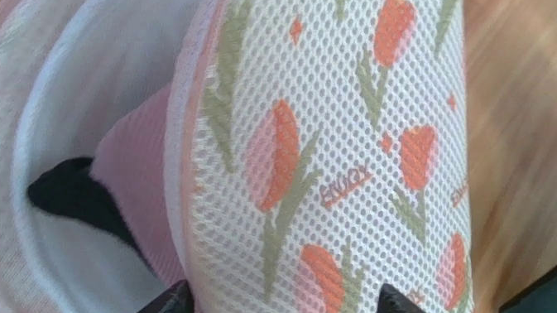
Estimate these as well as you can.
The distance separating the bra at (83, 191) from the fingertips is 6.4 centimeters.
